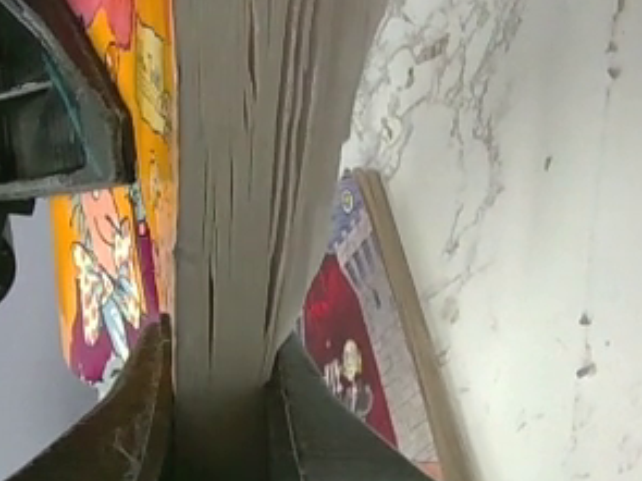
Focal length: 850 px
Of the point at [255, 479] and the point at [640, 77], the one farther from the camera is the point at [640, 77].
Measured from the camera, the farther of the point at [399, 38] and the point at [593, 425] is the point at [399, 38].
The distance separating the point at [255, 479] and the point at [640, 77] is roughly 26.9 centimetres.
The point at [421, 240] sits 43.8 centimetres from the camera.
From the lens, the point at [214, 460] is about 11.8 centimetres away.
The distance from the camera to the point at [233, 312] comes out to 11.7 centimetres.
